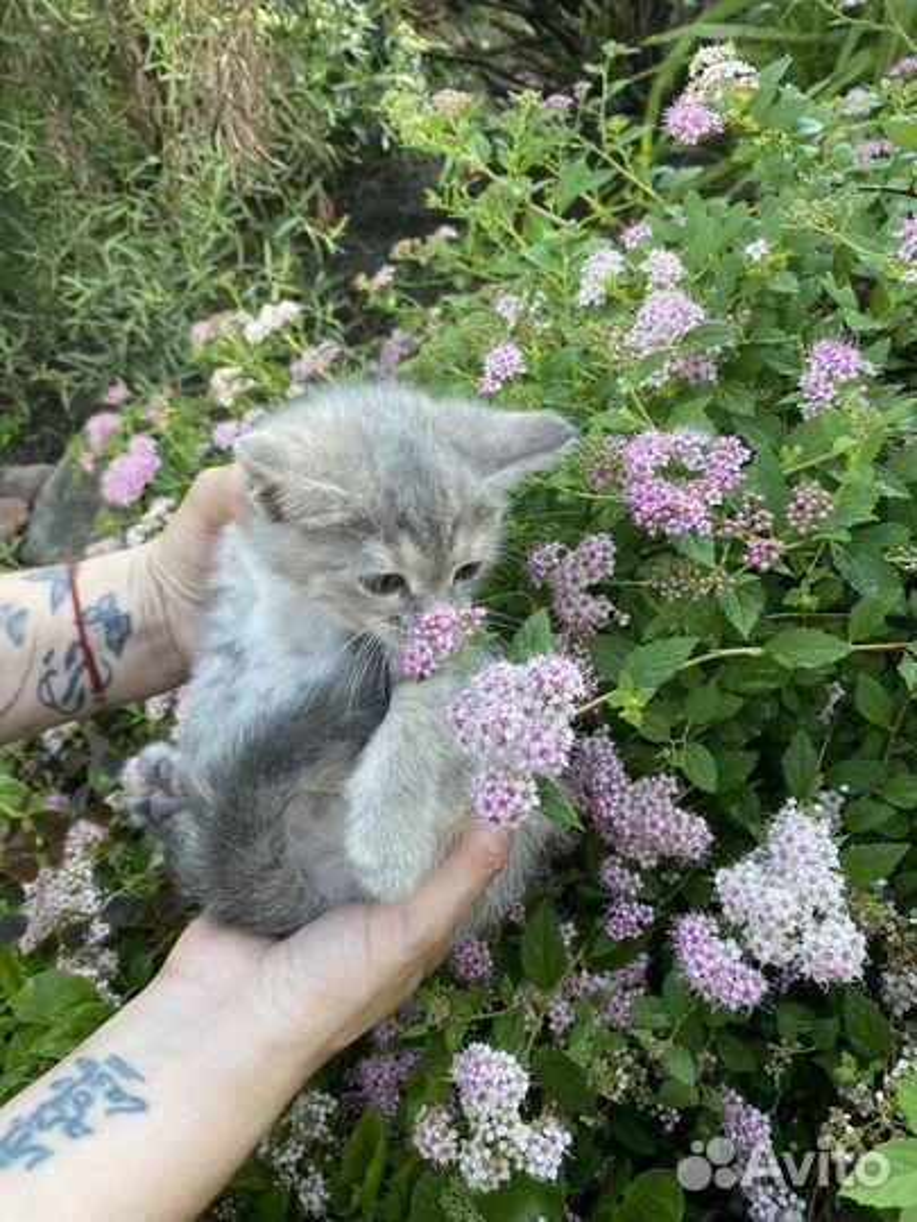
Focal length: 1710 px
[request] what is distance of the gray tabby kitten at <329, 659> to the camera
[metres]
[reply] approximately 0.618m
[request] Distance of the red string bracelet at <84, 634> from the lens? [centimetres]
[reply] approximately 74.3cm
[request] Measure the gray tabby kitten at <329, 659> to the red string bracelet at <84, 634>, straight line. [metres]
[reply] approximately 0.170m
